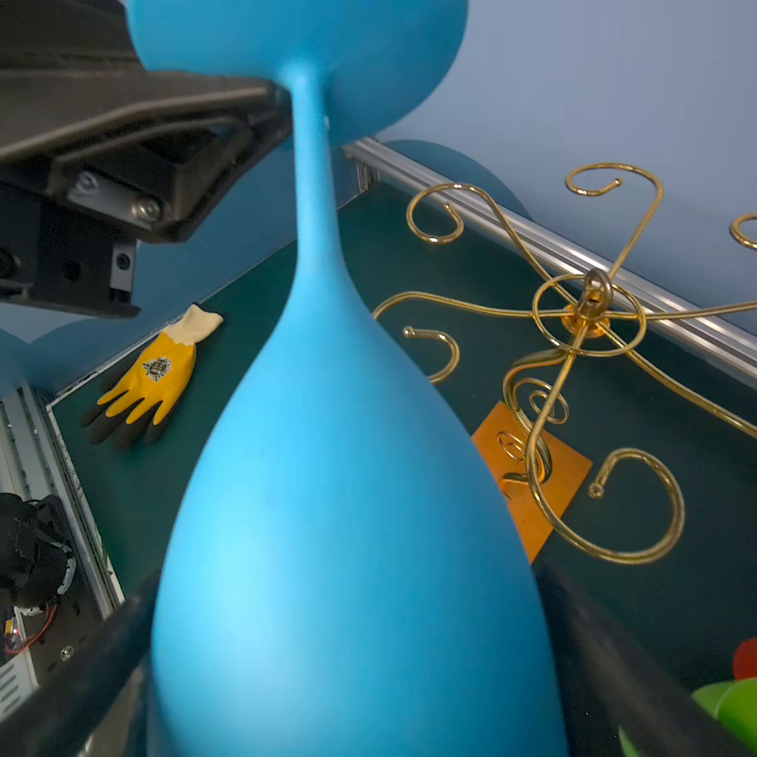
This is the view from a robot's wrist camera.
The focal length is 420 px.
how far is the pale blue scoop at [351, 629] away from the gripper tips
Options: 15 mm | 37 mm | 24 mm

37 mm

